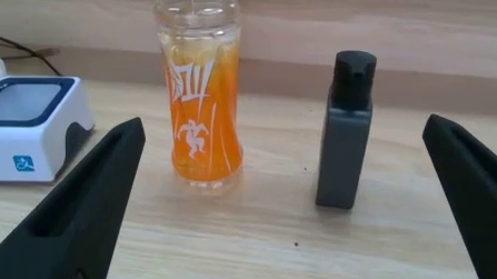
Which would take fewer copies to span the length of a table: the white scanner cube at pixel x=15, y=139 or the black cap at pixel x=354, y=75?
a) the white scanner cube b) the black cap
a)
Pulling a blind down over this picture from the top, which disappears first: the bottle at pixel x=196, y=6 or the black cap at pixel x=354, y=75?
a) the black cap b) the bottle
b)
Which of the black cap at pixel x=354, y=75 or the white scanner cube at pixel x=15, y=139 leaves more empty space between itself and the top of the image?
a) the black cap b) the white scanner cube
b)
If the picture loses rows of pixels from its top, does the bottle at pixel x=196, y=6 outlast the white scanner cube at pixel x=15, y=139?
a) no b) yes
a)
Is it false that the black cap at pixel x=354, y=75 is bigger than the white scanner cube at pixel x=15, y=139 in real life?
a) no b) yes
b)
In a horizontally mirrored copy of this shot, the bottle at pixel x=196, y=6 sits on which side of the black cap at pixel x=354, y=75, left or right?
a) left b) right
b)
